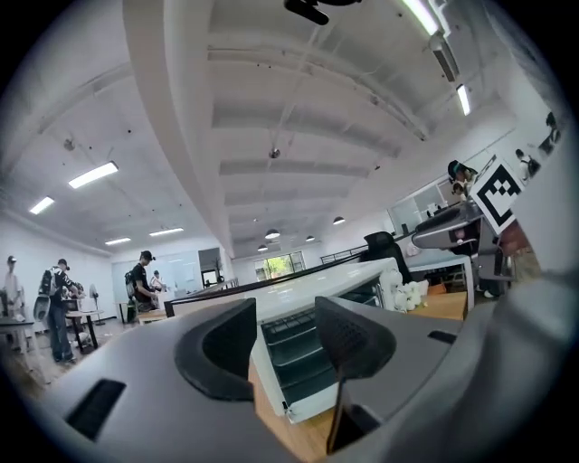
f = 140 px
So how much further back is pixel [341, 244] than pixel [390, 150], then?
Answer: roughly 7.3 feet
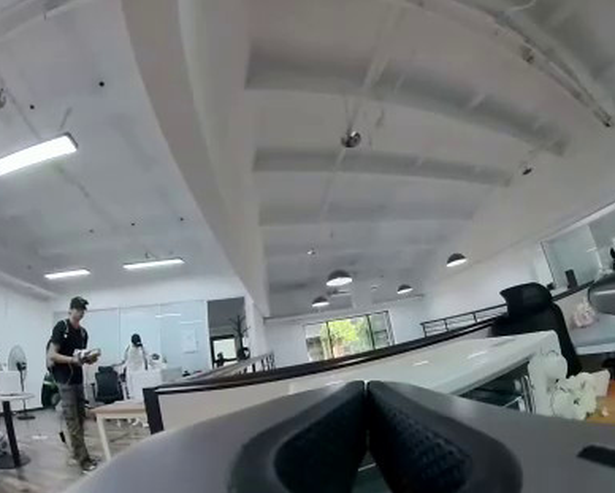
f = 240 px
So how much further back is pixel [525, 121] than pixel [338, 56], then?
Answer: roughly 1.6 feet
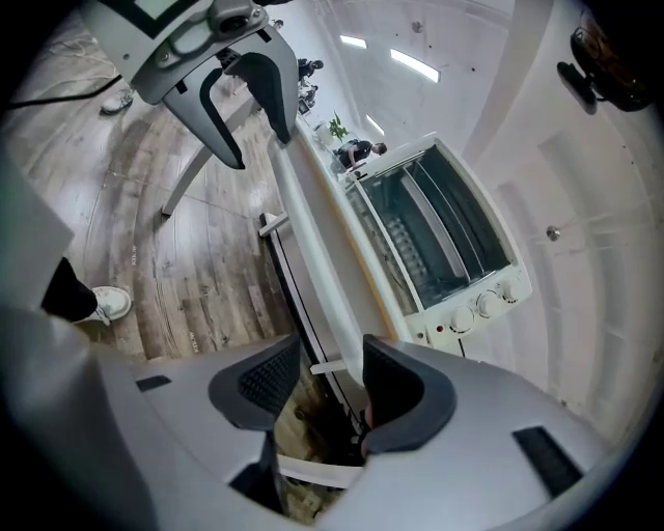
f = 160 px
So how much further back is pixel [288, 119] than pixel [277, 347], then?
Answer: roughly 0.1 feet
